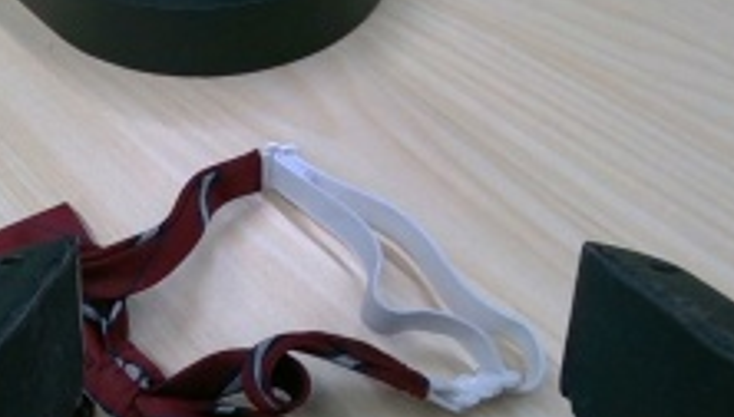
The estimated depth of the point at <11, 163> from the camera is 21.6 cm.
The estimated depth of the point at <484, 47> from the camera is 27.4 cm.
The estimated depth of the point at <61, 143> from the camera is 22.4 cm.
